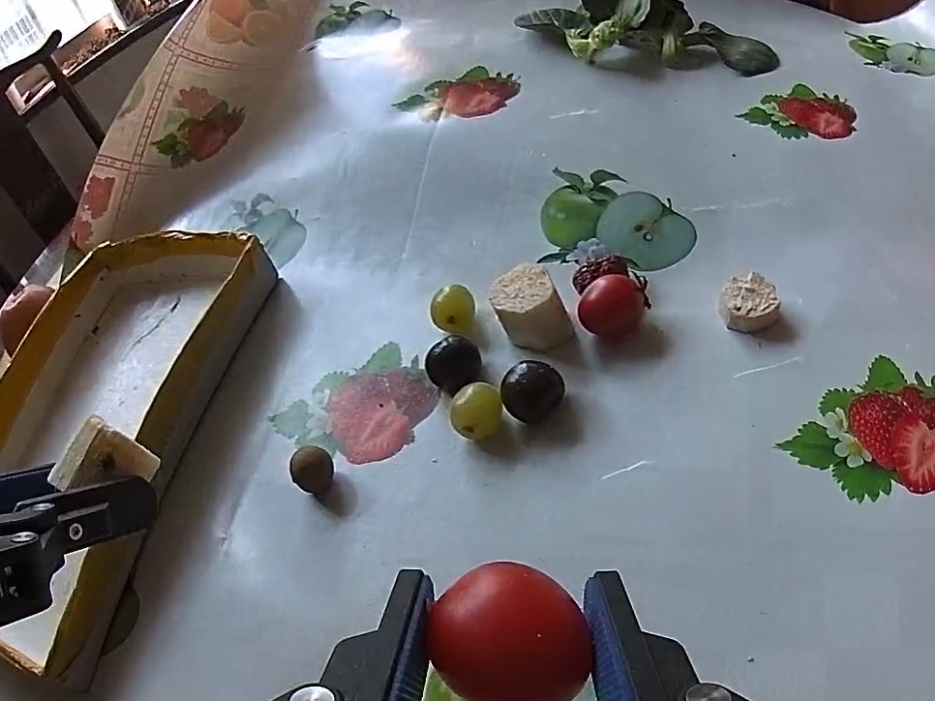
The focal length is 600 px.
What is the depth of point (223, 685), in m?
0.227
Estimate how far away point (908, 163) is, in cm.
31.0
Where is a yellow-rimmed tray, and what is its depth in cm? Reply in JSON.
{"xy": [136, 338], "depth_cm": 37.6}
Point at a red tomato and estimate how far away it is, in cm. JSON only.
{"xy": [507, 639], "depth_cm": 10.2}
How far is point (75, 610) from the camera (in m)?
0.226
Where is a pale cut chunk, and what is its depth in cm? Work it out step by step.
Pixel: (528, 307)
Opposite edges: (510, 270), (549, 349)
Size in the image = sqrt((549 - 510)**2 + (349 - 270)**2) = 88 px
True size ~ 4.4 cm
Distance = focal length * true size / size in the image = 600 * 4.4 / 88 = 30.0 cm
